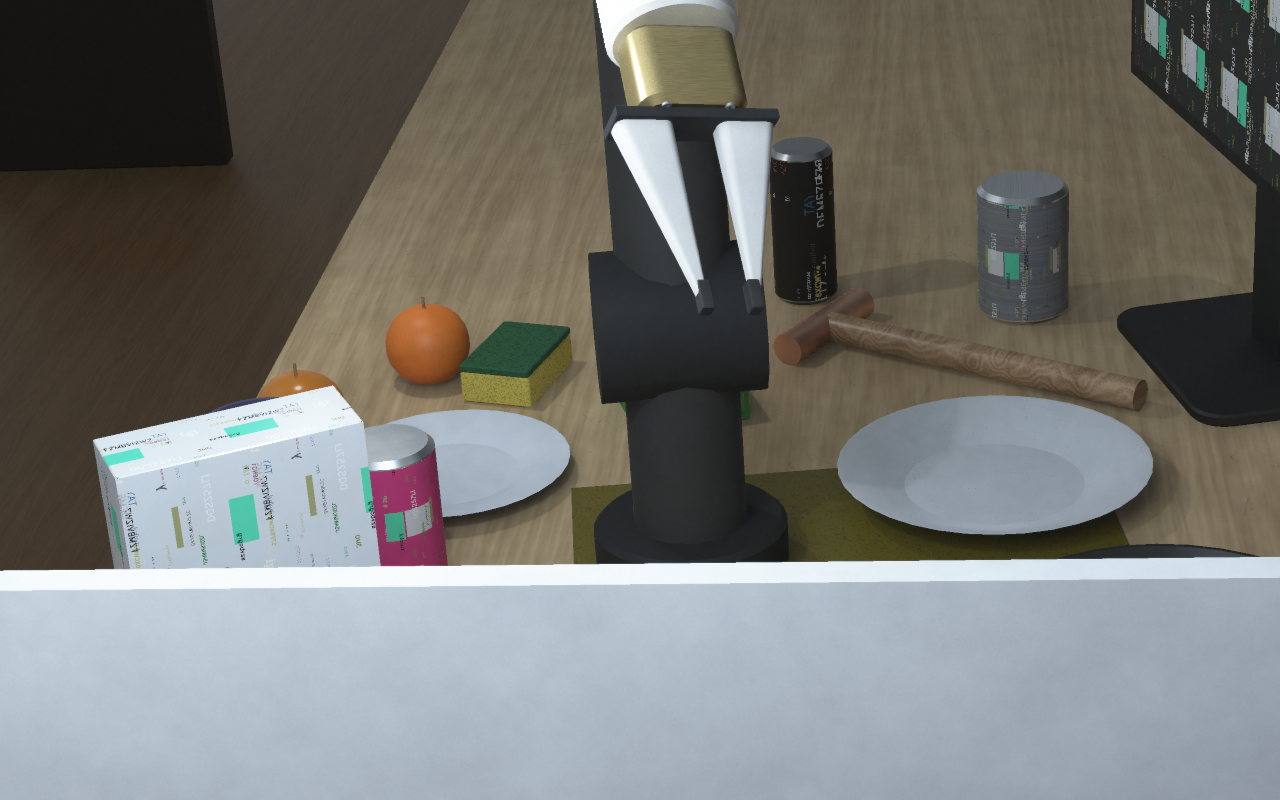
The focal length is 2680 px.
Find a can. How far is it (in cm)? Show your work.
Pixel: (803, 220)
Edge pixels: (800, 137), (806, 304)
Size in the image = √((806 − 800)² + (304 − 137)²) = 167 px
Physical size ≈ 14.1 cm
Distance from the camera = focal length × physical size ÷ size in the image = 2680 × 14.1 ÷ 167 = 226.3 cm
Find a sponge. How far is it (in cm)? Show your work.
Pixel: (516, 364)
Edge pixels: (465, 359), (565, 368)
Size in the image = √((565 − 465)² + (368 − 359)²) = 100 px
Physical size ≈ 8.4 cm
Distance from the camera = focal length × physical size ÷ size in the image = 2680 × 8.4 ÷ 100 = 225.1 cm
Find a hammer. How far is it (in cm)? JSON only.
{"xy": [951, 354], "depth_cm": 210.4}
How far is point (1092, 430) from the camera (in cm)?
196.9
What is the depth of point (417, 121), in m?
2.770
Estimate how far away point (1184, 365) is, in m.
2.077
